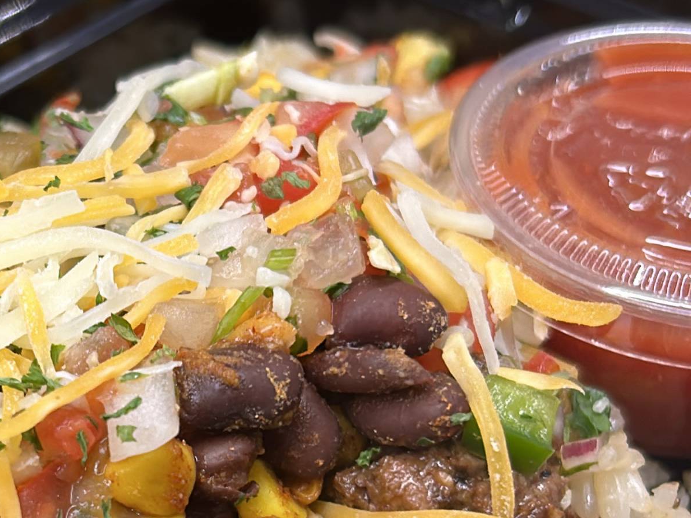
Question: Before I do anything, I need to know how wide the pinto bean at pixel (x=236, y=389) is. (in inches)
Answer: 0.4in

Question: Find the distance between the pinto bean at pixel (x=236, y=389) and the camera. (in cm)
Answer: 22.8cm

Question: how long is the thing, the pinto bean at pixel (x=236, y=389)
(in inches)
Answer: 0.5in

